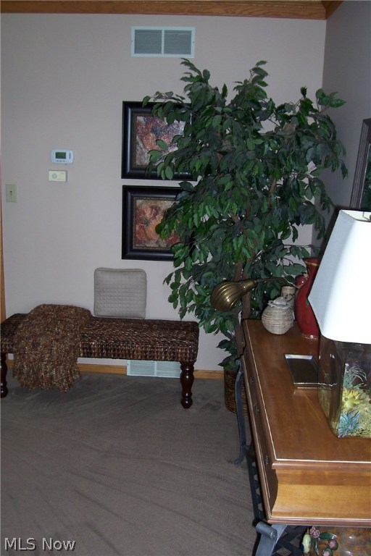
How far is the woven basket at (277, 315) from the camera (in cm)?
222.3
